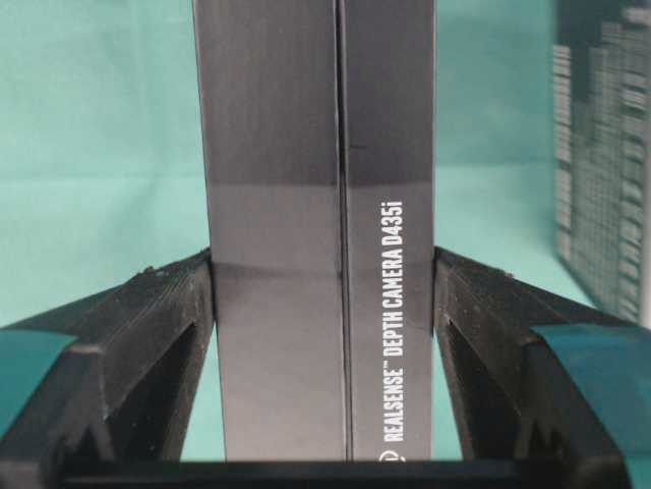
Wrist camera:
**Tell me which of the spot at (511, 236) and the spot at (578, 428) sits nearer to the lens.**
spot at (578, 428)

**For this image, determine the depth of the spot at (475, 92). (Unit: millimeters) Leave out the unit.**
297

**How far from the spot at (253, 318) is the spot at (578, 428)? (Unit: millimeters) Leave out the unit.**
80

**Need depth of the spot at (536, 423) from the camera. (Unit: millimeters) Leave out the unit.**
98

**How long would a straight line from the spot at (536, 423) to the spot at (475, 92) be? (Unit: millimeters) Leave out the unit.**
225

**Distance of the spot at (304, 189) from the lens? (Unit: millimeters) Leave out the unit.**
141

